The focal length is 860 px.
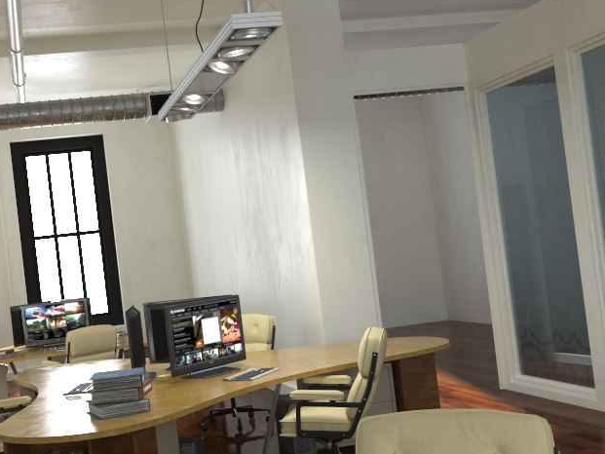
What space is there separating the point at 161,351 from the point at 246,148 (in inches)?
148

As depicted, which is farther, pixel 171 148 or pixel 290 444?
pixel 171 148

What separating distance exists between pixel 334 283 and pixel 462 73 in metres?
2.45

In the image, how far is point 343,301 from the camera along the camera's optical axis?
8.29 meters

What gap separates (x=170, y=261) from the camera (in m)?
14.7

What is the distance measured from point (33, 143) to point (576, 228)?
9.76 meters

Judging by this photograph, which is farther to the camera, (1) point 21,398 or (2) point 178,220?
(2) point 178,220

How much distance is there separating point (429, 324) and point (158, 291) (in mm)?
4821

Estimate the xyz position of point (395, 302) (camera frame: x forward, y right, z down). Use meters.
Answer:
(15.92, 1.63, 1.36)

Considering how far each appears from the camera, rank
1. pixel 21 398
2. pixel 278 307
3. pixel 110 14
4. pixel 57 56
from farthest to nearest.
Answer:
pixel 57 56 > pixel 278 307 > pixel 110 14 > pixel 21 398

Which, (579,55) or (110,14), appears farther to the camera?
(110,14)

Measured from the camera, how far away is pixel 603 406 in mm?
7354

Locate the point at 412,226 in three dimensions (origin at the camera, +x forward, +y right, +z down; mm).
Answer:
(16116, 1956, -4)

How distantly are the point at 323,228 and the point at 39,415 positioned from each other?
3.74 meters

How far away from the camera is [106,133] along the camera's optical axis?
47.6 feet

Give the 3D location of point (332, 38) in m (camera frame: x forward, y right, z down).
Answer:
(8.41, 0.27, -1.80)

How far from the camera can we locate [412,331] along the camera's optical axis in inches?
584

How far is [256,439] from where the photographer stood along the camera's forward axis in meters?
7.42

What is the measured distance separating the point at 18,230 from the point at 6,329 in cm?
167

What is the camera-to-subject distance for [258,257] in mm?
10152

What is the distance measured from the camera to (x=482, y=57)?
852 centimetres

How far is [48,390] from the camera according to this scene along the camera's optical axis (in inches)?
251

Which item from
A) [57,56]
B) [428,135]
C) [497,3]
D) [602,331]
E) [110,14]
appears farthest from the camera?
[428,135]
